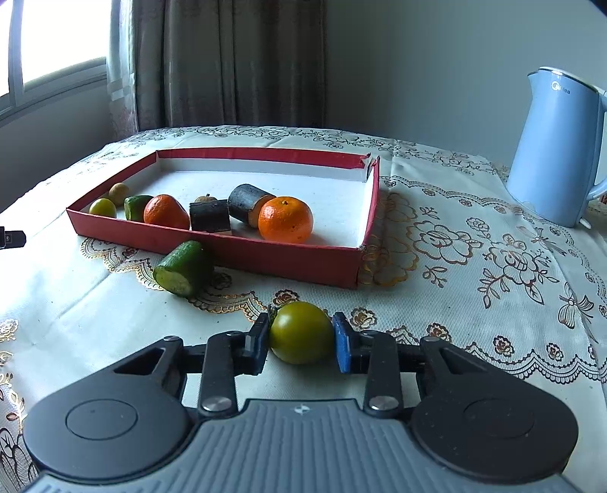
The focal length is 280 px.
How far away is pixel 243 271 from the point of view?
209mm

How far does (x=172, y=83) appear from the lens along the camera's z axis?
0.669 metres

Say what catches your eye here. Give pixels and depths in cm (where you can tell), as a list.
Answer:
- light blue kettle [556, 152]
- red tray [288, 258]: 18.7 cm
- round green fruit [302, 332]: 11.7 cm

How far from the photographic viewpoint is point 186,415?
0.167 ft

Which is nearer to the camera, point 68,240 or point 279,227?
point 279,227

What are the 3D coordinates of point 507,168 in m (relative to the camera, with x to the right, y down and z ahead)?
(0.434, -0.176, 0.460)

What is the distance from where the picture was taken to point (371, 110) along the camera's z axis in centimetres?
105.7

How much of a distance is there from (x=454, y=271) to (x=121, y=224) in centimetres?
28.5

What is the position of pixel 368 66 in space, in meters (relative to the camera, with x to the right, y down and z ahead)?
(0.278, -0.767, 0.963)

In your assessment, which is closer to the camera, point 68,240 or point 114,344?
point 114,344

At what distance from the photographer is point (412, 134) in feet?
3.236

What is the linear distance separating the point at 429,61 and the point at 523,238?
89.8 cm

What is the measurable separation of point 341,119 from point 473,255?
3.694 feet

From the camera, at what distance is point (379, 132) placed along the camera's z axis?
1083mm

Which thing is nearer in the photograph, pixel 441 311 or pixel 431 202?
pixel 441 311

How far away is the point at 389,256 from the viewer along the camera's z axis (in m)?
0.226

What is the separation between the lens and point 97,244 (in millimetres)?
239

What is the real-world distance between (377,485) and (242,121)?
3.498ft
